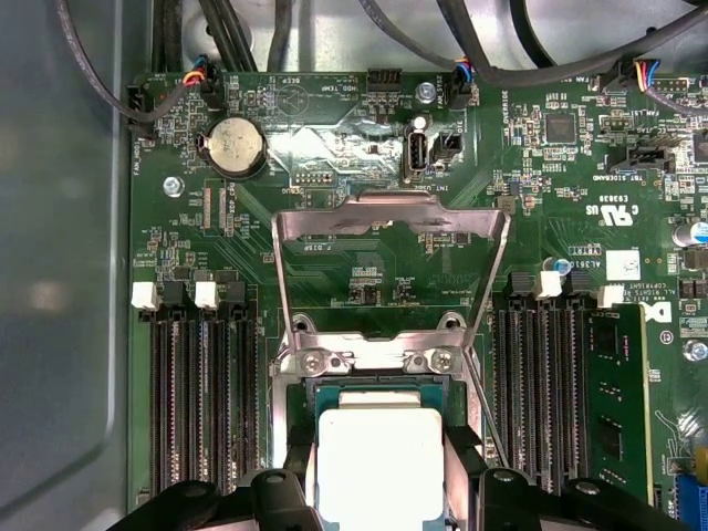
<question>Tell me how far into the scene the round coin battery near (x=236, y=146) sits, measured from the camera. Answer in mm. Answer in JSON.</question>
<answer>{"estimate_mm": 158}</answer>
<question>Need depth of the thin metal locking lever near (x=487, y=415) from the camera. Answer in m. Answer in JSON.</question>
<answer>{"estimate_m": 0.151}</answer>
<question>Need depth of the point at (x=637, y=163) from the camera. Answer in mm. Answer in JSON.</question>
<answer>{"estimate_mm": 157}</answer>
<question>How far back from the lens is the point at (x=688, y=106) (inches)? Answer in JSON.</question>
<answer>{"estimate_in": 6.7}</answer>
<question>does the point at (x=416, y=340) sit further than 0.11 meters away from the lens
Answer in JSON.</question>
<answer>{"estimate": true}</answer>
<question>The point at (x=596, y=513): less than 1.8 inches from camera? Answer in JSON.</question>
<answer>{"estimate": false}</answer>
